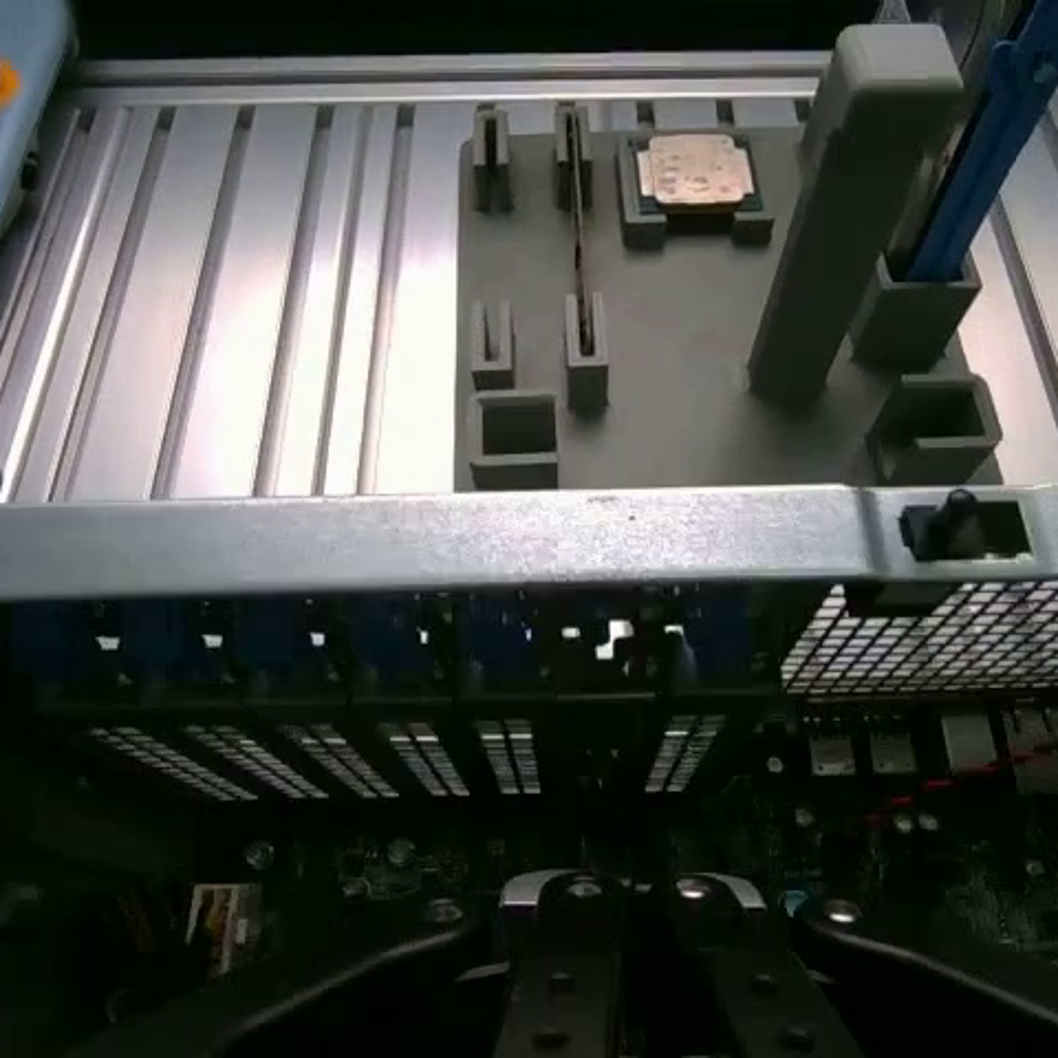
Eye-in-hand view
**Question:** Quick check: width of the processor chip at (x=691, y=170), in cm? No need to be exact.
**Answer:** 5 centimetres

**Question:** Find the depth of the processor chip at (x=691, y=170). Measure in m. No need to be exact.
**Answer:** 0.39 metres

